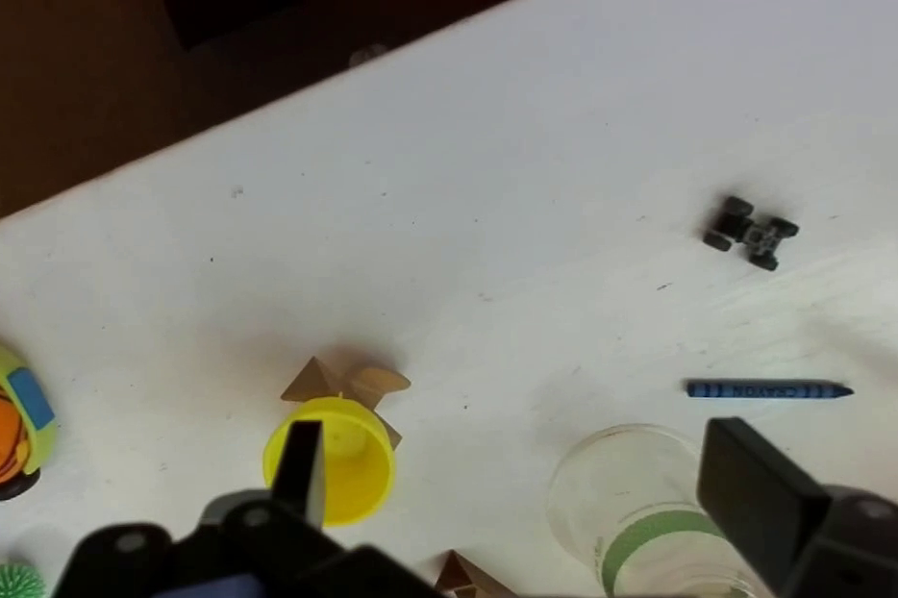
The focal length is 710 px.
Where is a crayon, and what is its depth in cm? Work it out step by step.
Position in the image: (765, 390)
Edges: (684, 389), (850, 389)
Apparent span = 850 - 684 = 166 px
Real span ≈ 8.6 cm
Depth = focal length · real span / apparent span = 710 · 8.6 / 166 = 36.8 cm
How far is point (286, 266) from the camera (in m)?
0.360
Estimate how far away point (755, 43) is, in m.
0.317
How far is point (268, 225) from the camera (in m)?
0.353
